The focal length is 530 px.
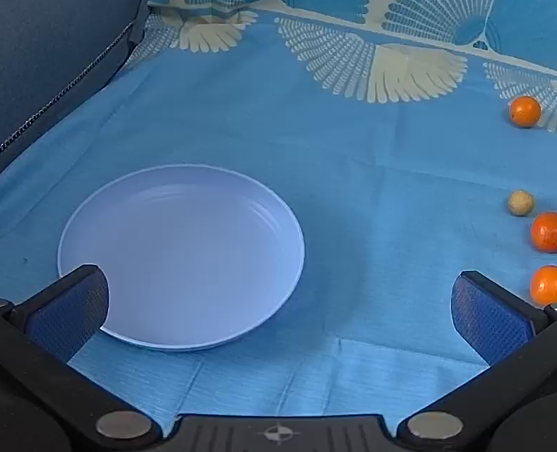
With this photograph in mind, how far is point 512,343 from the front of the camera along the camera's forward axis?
0.099 m

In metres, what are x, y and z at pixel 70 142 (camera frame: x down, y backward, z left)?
(-0.083, -0.522, 0.219)

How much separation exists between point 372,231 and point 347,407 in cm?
17.4

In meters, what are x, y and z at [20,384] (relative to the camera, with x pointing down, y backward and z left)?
(0.024, -0.068, 0.037)

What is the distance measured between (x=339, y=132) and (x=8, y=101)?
0.347 meters

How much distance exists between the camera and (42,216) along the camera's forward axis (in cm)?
45.7

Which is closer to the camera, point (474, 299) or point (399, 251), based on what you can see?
point (474, 299)

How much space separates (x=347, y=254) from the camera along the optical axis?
447mm

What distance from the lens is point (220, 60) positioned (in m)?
0.640

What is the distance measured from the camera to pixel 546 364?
0.240 feet

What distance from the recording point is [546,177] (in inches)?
20.24

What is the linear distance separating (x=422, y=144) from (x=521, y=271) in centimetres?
18.7

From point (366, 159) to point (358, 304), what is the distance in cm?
18.4

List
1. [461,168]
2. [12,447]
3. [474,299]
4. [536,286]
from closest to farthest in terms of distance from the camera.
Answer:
[12,447]
[474,299]
[536,286]
[461,168]

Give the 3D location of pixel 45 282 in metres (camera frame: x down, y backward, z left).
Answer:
(0.051, -0.405, 0.190)

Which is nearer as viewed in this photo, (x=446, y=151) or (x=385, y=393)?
(x=385, y=393)

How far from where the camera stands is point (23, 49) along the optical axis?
0.474 metres

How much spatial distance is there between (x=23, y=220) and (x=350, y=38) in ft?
1.532

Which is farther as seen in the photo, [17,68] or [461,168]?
[461,168]

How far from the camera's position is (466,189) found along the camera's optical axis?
50.5cm

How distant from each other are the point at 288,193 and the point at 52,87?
0.286m

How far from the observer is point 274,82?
61.1cm

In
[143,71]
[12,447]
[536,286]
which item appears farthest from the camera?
[143,71]
